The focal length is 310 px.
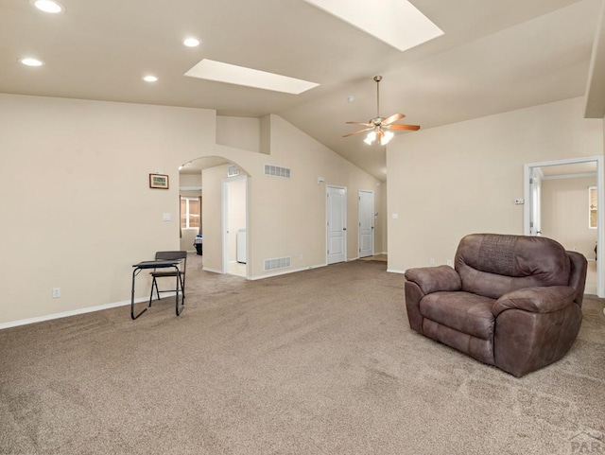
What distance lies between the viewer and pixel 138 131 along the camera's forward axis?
14.9ft

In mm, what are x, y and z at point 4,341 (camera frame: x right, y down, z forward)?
(-3057, 1163, 3207)

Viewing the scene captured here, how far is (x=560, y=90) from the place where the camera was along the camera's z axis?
4.48 m

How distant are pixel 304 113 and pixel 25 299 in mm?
5239

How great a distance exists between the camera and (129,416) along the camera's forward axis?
1.95 metres

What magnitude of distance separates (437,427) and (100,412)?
81.9 inches

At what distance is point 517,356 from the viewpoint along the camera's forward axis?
7.67 ft

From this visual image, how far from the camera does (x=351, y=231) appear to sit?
877cm

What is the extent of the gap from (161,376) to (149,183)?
10.1 ft

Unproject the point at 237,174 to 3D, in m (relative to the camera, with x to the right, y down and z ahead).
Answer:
(-1.40, -1.15, 6.79)

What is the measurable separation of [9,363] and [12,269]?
152 centimetres

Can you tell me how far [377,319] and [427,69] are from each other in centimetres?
349

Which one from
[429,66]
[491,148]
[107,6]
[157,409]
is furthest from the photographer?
[491,148]

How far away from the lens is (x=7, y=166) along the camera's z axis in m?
3.64

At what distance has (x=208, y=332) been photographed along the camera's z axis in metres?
3.40

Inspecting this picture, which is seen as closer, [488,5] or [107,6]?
[107,6]

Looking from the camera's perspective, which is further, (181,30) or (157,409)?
(181,30)

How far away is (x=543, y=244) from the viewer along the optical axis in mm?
2836

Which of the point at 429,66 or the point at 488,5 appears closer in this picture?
the point at 488,5

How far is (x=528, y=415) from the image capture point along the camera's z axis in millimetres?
1925

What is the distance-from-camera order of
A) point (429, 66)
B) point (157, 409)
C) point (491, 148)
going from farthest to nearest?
1. point (491, 148)
2. point (429, 66)
3. point (157, 409)

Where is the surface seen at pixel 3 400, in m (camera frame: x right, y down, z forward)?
(-2.04, 1.18, 2.13)

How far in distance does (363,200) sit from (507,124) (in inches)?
174
